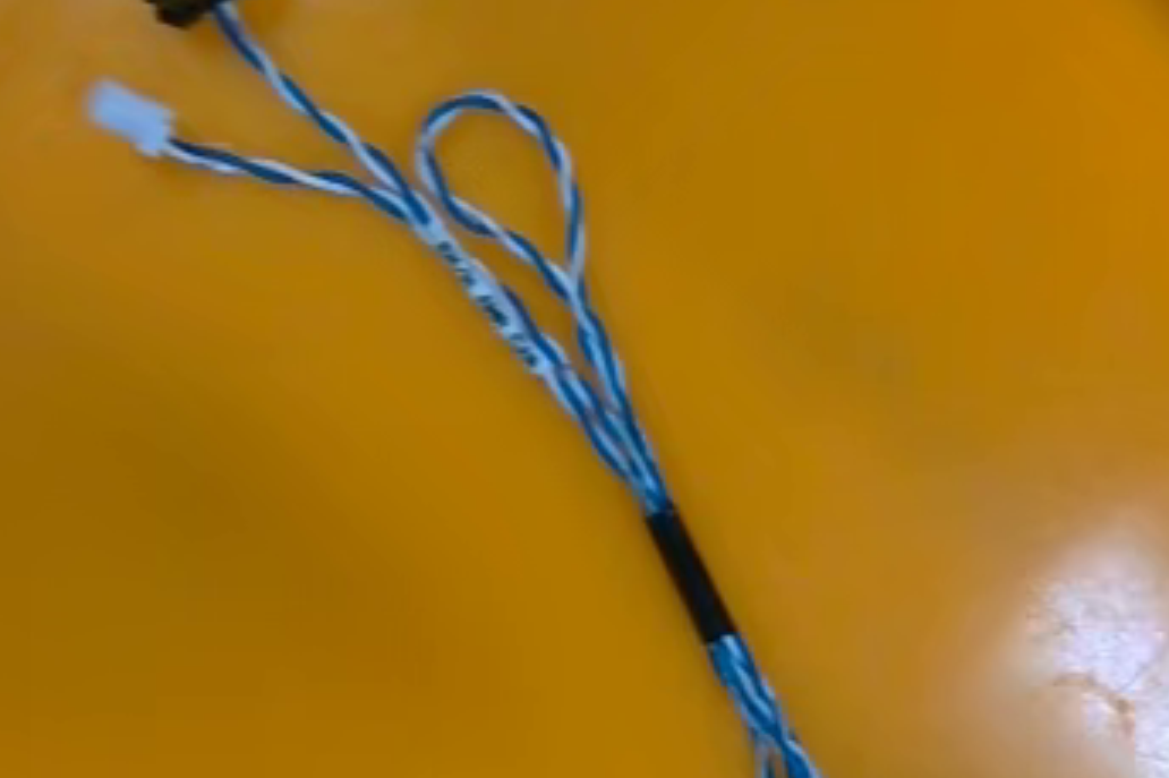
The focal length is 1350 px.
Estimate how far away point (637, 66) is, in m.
0.17
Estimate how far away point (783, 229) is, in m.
0.17
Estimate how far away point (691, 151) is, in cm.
17.1
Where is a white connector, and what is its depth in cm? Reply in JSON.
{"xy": [151, 127], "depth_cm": 16.1}
